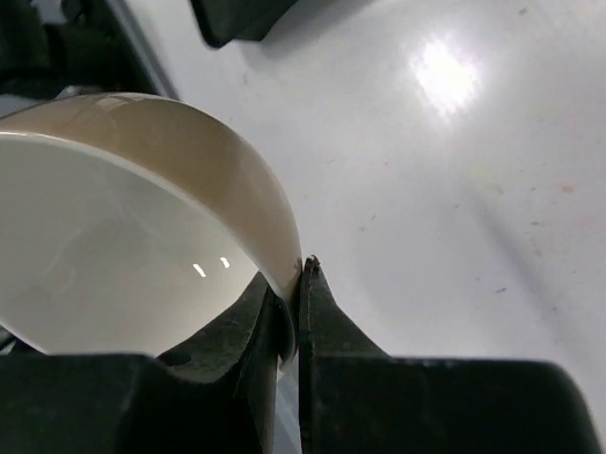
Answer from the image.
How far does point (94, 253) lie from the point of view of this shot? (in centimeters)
17.4 centimeters.

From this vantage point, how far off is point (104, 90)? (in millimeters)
490 millimeters.

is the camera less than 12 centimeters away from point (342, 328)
Yes.

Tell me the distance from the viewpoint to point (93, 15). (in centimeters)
48.5 centimeters.

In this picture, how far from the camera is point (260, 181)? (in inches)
5.0 inches.

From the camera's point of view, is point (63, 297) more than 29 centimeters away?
No.

